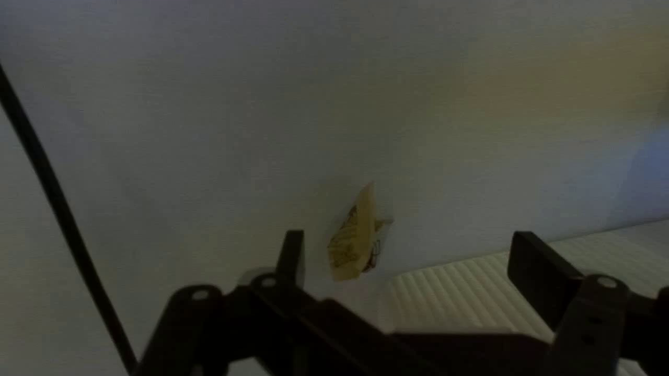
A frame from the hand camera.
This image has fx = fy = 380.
Between the spot at [500, 271] and the small crumpled yellowish wrapper at [353, 245], what's the distance? Say it as you would aloud. -> nine centimetres
For the small crumpled yellowish wrapper at [353, 245] and the spot at [500, 271], whose distance to the camera is larger? -> the spot at [500, 271]
how far away is the spot at [528, 141] from the camera in this shot
Say it as you would aloud. -> twenty centimetres
Say the depth of the spot at [1, 69]. Say it as you would aloud. -> sixteen centimetres
